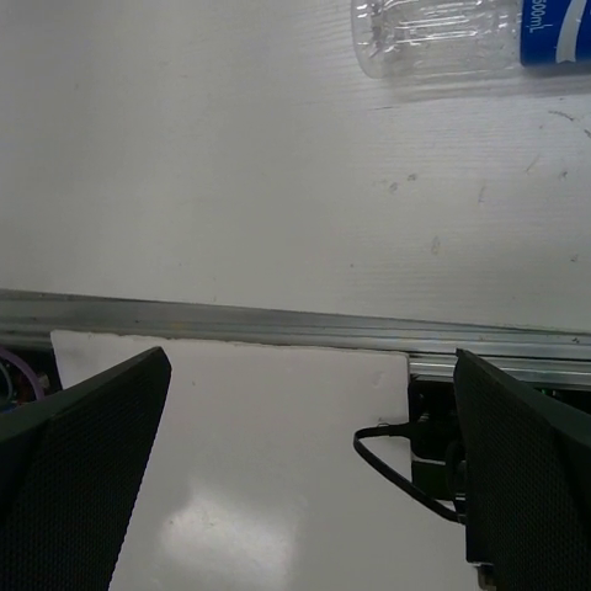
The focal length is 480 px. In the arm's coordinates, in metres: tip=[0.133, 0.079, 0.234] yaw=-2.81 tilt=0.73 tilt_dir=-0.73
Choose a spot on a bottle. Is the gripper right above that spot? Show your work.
Bottle: pixel (405, 37)
Spot straight below the gripper: (448, 250)
Gap right in the image ≈ -0.037 m
Gap up in the image ≈ 0.143 m
Image right, in the arm's axes = (cos(yaw), sin(yaw)) = (cos(-2.81), sin(-2.81)) = (-0.946, -0.326)
Image up, in the arm's axes = (-sin(yaw), cos(yaw)) = (0.326, -0.946)
Move = gap right × image right + gap up × image up = -0.037 × (-0.946, -0.326) + 0.143 × (0.326, -0.946) = (0.082, -0.123) m
Goal = tip + move = (0.133, 0.079) + (0.082, -0.123) = (0.215, -0.044) m
Distance to move = √(0.082² + (-0.123)²) = 0.148 m
Lined up (within 0.02 m)? 0.148 ≥ 0.02, so no
